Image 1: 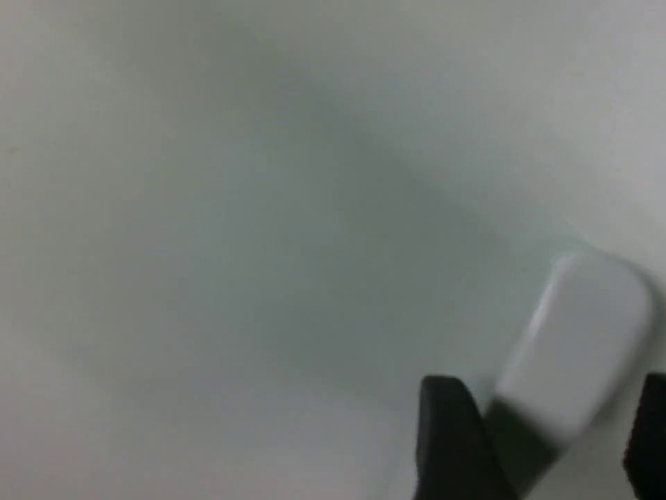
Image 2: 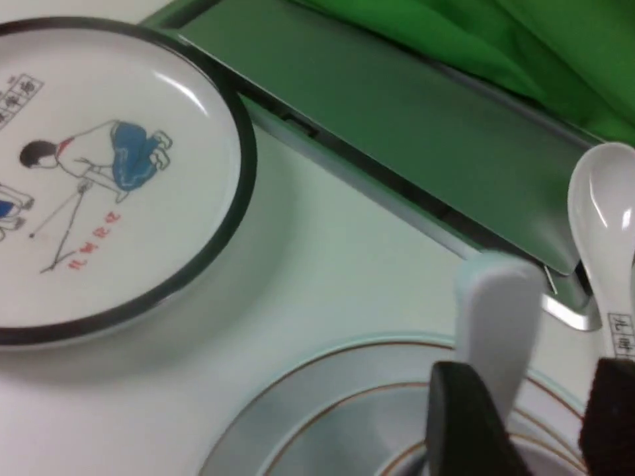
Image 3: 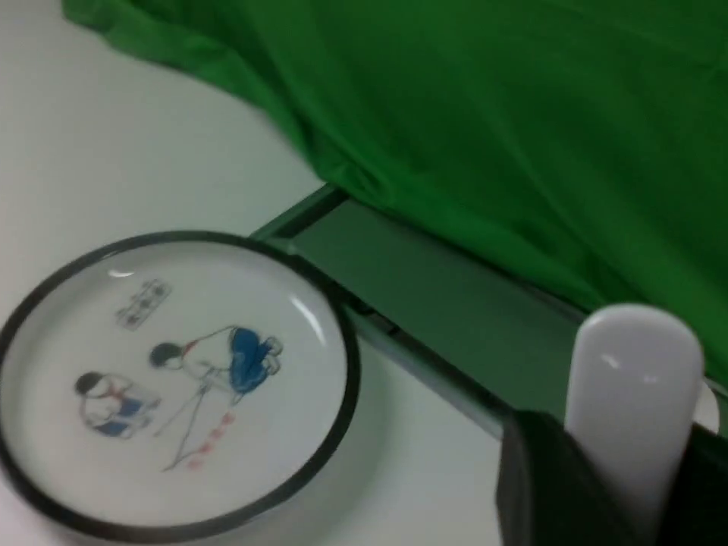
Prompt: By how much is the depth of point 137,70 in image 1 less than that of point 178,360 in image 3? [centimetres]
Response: 25.2

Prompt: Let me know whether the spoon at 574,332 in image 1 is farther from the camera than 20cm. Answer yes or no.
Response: no

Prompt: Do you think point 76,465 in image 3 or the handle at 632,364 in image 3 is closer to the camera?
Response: handle at 632,364 in image 3

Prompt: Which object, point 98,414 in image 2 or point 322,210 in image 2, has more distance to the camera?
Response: point 322,210 in image 2

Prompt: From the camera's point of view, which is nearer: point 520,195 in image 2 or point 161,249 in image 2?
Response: point 161,249 in image 2

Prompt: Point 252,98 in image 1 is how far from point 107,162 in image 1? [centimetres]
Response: 3.2

